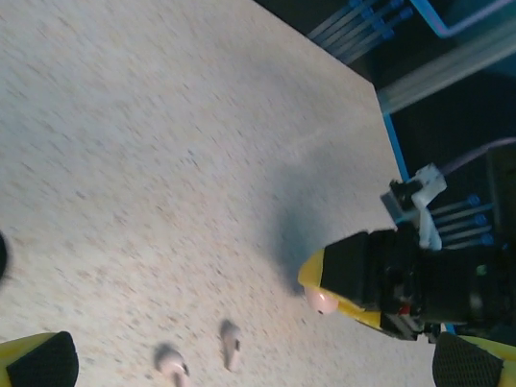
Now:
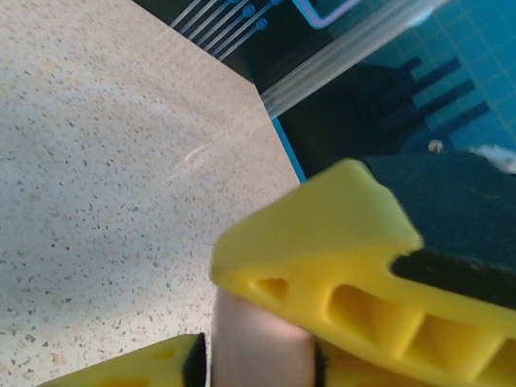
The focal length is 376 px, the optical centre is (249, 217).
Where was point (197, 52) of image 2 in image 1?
[327, 57]
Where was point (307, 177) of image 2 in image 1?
[408, 170]
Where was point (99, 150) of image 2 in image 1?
[256, 151]
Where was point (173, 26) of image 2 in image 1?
[309, 36]
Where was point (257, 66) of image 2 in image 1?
[378, 68]
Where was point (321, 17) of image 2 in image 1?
[448, 27]
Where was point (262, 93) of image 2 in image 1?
[379, 91]
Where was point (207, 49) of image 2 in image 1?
[336, 55]
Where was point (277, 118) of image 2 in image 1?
[389, 115]
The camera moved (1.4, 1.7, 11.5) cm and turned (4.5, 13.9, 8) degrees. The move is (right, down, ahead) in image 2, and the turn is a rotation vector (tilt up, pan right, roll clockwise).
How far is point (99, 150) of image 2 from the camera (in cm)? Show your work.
In image 1: (256, 151)
Lens distortion: small
Without the rotation = (256, 151) rotated by (-4.5, -13.9, -8) degrees = (157, 186)
Shift in x = 157 - 99 = 58 px
Pixels from centre = 157 - 249 = -92 px
Depth = (focal length × move right - pixels from centre × move ahead) / shift = (376 × 1.4 - (-92) × 11.5) / 58 = (526.4 - (-1058)) / 58 = 1584.4 / 58 = 27.3 cm
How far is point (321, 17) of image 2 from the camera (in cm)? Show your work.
In image 1: (448, 27)
Lens distortion: small
Without the rotation = (448, 27) rotated by (-4.5, -13.9, -8) degrees = (316, 59)
Shift in y = 59 - 17 = 42 px
Pixels from centre = 59 - 217 = -158 px
Depth = (focal length × move down - pixels from centre × move ahead) / shift = (376 × 1.7 - (-158) × 11.5) / 42 = (639.2 - (-1817)) / 42 = 2456.2 / 42 = 58.5 cm
